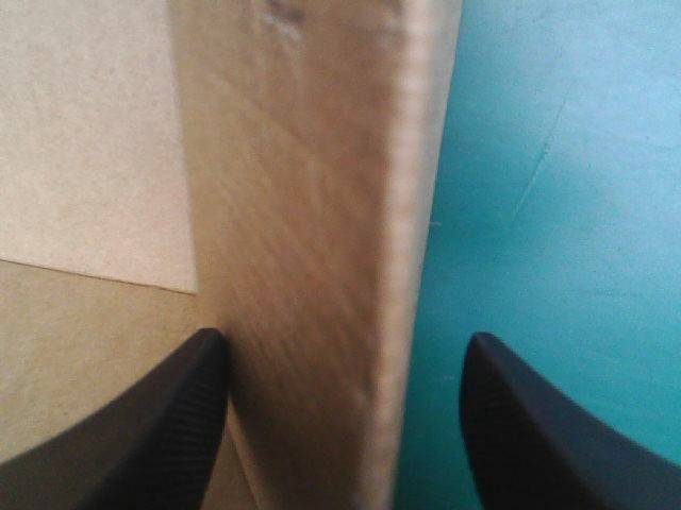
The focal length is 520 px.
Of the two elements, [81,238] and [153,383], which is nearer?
[153,383]

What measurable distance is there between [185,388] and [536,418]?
59 millimetres

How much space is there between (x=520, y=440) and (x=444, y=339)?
0.092 m

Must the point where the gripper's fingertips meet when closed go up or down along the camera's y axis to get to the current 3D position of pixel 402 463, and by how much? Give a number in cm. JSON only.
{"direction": "down", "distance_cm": 5.6}

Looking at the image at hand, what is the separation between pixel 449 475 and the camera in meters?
0.196

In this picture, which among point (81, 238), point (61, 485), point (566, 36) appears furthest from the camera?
point (81, 238)

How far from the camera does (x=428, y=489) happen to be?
0.200 meters

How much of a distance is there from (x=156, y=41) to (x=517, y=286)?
0.133 meters

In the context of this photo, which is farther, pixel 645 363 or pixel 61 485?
pixel 645 363

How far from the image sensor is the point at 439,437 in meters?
0.192

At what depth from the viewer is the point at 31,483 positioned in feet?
0.206

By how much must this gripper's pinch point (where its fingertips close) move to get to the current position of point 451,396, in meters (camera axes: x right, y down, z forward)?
(0.038, 0.027, 0.063)

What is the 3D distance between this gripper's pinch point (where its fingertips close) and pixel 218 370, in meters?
0.029

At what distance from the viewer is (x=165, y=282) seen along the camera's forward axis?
7.20 inches

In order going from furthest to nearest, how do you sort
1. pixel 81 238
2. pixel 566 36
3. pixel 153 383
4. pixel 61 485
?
pixel 81 238, pixel 566 36, pixel 153 383, pixel 61 485

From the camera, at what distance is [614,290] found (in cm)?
16.2

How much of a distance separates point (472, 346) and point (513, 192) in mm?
64

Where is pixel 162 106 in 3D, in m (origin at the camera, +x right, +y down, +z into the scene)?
(-0.054, -0.038, 0.162)

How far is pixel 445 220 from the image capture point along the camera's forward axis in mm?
167

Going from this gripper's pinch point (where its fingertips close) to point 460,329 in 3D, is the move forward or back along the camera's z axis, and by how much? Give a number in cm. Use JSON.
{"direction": "forward", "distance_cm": 5.5}

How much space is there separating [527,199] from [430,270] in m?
0.038

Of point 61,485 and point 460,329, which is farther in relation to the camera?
point 460,329

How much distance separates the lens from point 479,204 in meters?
0.163

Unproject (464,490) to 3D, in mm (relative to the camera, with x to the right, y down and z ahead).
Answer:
(46, 97, 196)

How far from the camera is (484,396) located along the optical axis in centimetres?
10.4

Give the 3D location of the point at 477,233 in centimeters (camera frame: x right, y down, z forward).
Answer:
(4.4, 0.1, 16.6)
